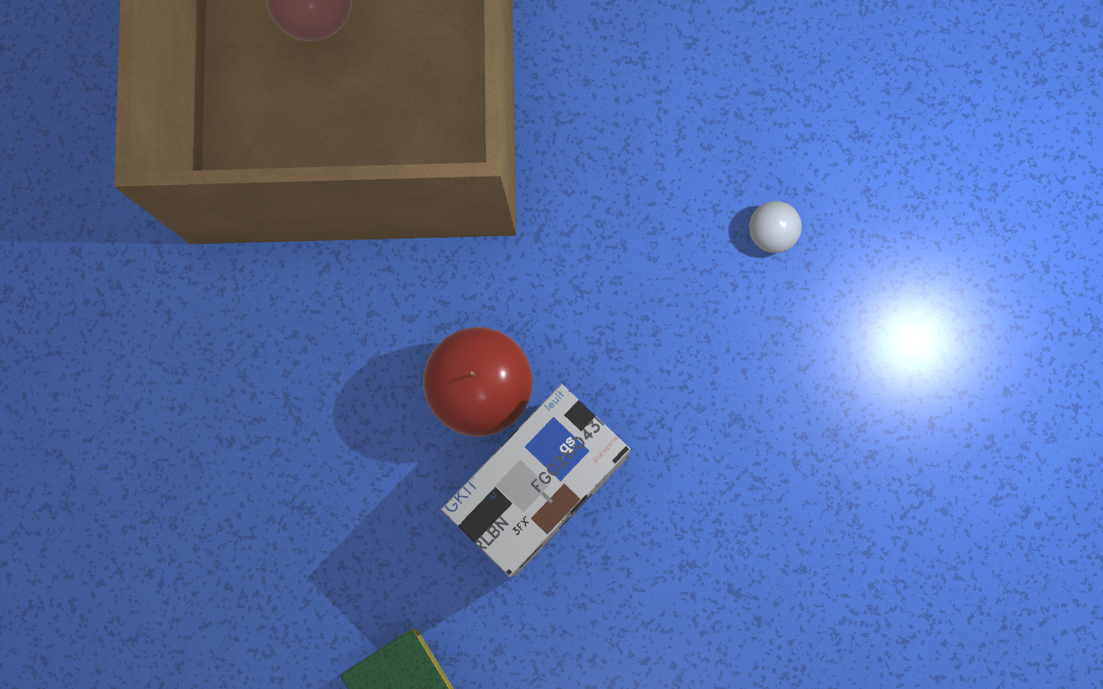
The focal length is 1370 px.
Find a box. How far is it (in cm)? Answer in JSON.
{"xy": [537, 481], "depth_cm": 96.4}
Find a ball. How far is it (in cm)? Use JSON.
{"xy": [775, 226], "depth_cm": 103.0}
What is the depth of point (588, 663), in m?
1.024
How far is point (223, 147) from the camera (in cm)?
109.4
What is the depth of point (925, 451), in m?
1.039
